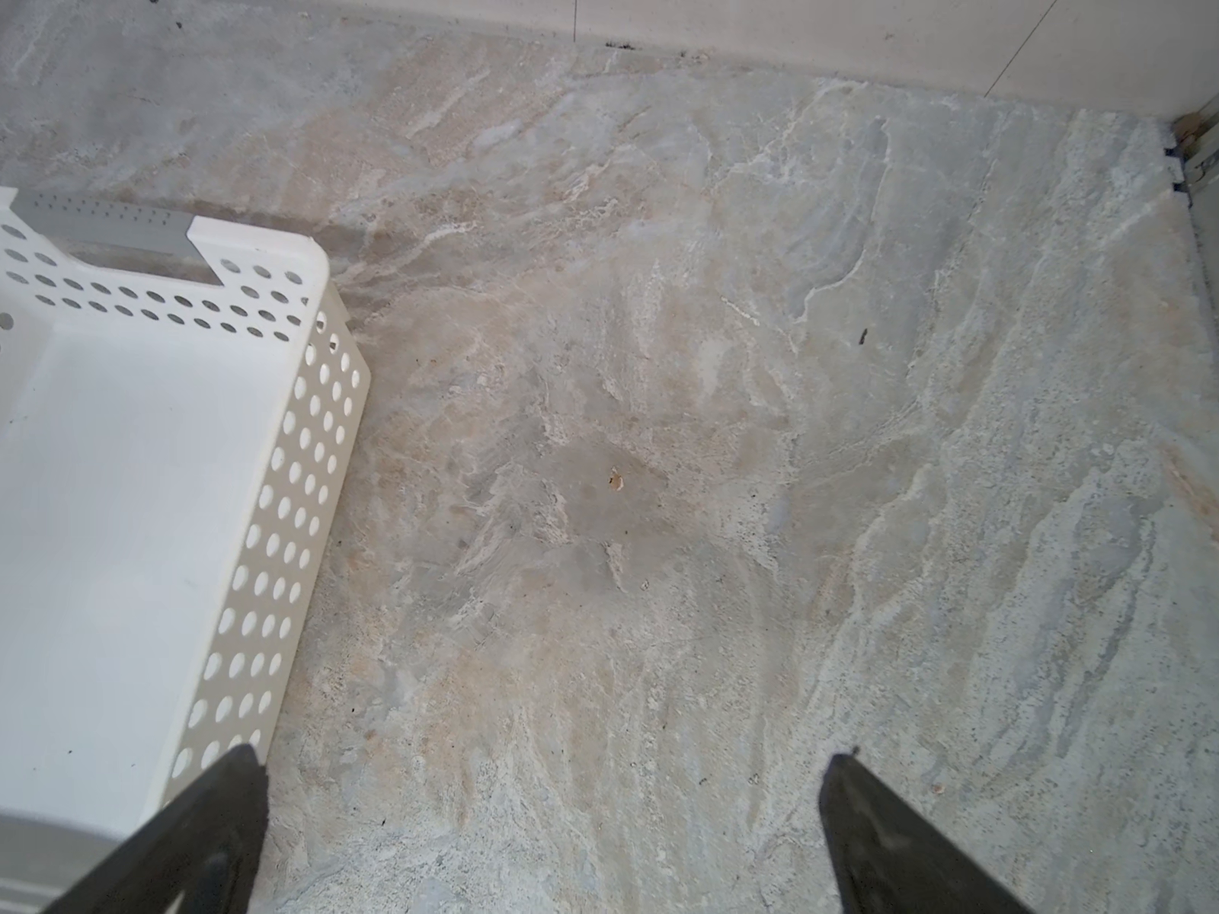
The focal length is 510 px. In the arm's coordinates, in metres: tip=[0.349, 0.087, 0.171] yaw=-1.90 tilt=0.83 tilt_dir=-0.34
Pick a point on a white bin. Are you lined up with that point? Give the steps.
White bin: pixel (89, 516)
Spot straight below the gripper: (569, 712)
Error right in the image ≈ -0.254 m
Error up in the image ≈ 0.088 m
Image right, in the arm's axes = (cos(yaw), sin(yaw)) = (cos(-1.90), sin(-1.90)) = (-0.323, -0.946)
Image up, in the arm's axes = (-sin(yaw), cos(yaw)) = (0.946, -0.323)
Move = error right × image right + error up × image up = -0.254 × (-0.323, -0.946) + 0.088 × (0.946, -0.323) = (0.165, 0.212) m
Goal = tip + move = (0.349, 0.087) + (0.165, 0.212) = (0.514, 0.299) m
Length of the move = √(0.165² + 0.212²) = 0.269 m
Lined up (within 0.02 m)? 0.269 ≥ 0.02, so no
